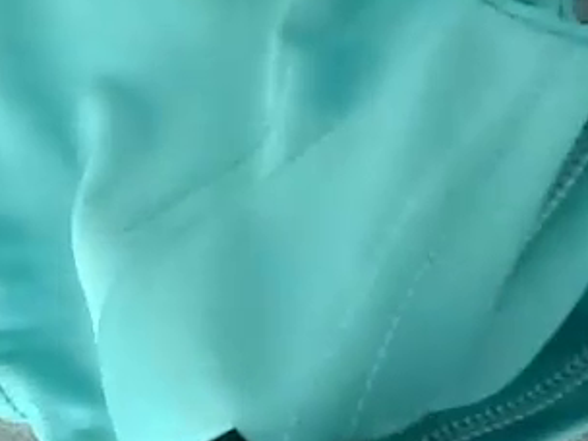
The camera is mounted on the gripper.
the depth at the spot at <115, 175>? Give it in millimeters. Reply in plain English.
It's roughly 197 millimeters from the lens.
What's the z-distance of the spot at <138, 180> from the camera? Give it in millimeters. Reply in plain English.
The camera is 195 millimeters from the spot at <138, 180>.
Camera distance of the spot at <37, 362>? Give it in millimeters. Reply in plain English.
It's 212 millimeters away.
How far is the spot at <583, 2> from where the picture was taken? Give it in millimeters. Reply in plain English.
Roughly 210 millimeters from the viewpoint.
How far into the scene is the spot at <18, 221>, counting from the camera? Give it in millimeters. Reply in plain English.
I'd say 210 millimeters.
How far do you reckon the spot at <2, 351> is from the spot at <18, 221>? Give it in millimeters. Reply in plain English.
The distance is about 32 millimeters.
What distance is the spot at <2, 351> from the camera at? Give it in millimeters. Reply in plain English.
212 millimeters or so.
